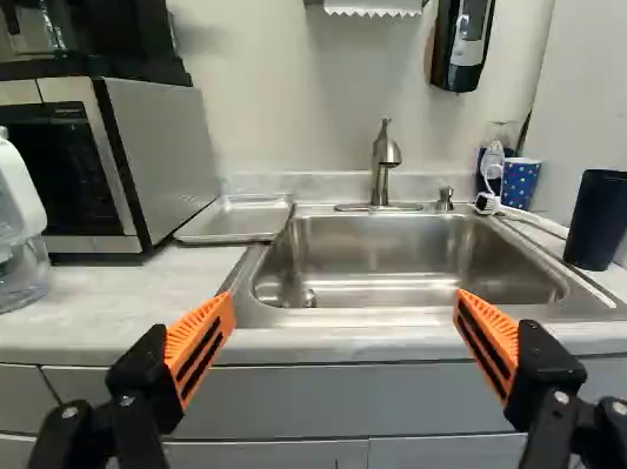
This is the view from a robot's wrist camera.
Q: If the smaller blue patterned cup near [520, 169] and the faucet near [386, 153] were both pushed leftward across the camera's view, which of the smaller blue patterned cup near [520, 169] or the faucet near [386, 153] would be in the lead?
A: The faucet.
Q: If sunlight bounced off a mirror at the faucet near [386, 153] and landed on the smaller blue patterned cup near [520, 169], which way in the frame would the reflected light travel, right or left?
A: Right.
